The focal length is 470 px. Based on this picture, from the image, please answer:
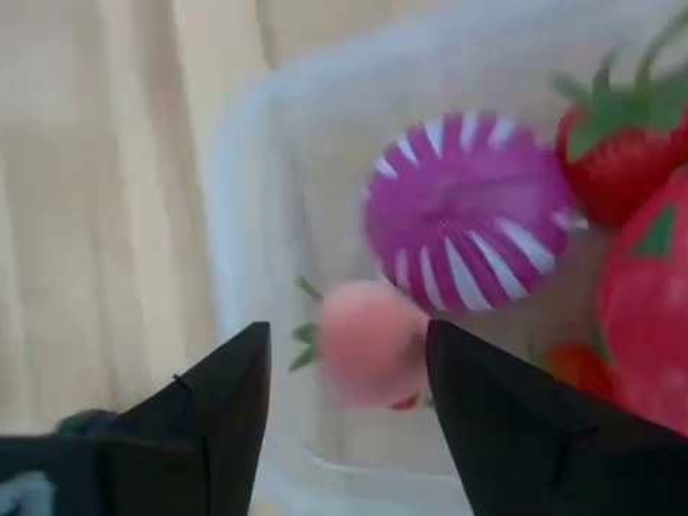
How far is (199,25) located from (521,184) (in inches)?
6.39

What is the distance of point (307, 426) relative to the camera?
0.584ft

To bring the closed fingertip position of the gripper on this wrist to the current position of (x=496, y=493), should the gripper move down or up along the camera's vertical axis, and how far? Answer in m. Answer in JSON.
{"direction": "down", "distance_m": 0.019}

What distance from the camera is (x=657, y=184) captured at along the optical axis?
0.360 ft

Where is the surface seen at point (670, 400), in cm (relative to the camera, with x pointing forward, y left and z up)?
(10.1, -6.7, -2.9)

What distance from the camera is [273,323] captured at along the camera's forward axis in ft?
0.606

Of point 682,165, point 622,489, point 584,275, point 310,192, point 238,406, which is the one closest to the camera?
point 622,489

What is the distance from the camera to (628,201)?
0.377ft

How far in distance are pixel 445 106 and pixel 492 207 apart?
61 millimetres

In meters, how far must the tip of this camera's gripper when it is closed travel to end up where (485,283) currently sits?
0.036

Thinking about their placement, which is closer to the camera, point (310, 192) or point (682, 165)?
point (682, 165)

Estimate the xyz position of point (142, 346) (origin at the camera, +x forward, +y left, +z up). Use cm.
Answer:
(21.2, 9.5, -4.2)

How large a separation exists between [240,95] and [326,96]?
4.0 cm

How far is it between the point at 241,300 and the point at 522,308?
106 millimetres

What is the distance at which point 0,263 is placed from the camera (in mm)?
256

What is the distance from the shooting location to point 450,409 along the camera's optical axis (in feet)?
0.302

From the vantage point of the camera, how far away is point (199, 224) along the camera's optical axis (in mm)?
199

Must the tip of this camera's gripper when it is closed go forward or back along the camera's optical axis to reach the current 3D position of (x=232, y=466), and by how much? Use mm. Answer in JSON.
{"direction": "back", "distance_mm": 40}

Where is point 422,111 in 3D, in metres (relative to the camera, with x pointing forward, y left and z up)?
(0.163, -0.026, 0.051)

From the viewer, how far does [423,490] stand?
16.1 cm

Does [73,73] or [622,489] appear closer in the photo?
[622,489]

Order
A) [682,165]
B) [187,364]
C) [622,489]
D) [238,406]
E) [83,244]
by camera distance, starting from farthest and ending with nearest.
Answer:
[83,244]
[187,364]
[682,165]
[238,406]
[622,489]

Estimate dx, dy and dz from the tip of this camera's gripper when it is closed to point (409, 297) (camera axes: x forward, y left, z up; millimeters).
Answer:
(15, -16, 9)

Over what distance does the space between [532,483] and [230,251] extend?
0.494ft

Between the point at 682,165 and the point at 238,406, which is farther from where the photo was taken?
the point at 682,165

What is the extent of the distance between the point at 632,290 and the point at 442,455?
0.281 ft

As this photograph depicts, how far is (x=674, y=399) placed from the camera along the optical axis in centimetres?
10.0
